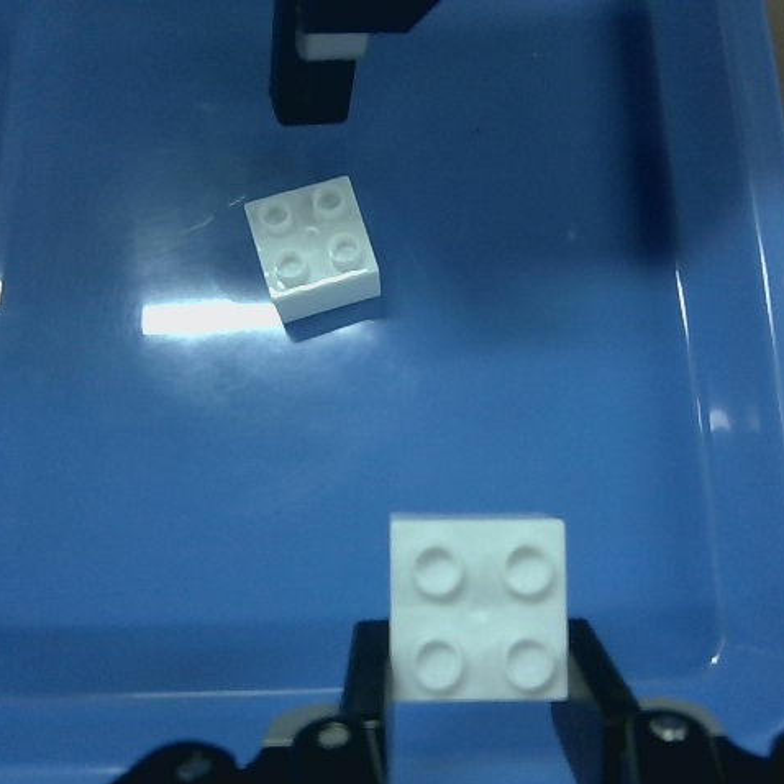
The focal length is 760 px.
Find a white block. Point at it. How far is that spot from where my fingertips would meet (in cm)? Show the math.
Where the fingertips would meet: pixel (472, 668), depth ≈ 16.0 cm
White block: pixel (309, 230), depth ≈ 21.9 cm
Forward = object depth − fingertip depth = 21.9 − 16.0 = 5.9 cm
Right of the fingertips ≈ -4.3 cm
Down from the fingertips ≈ -10.5 cm
Straight-line distance = √(forward² + right² + down²) = √(5.9² + (-4.3)² + (-10.5)²) = 12.8 cm
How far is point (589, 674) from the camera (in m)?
0.133
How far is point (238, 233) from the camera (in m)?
0.240
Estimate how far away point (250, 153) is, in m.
0.247
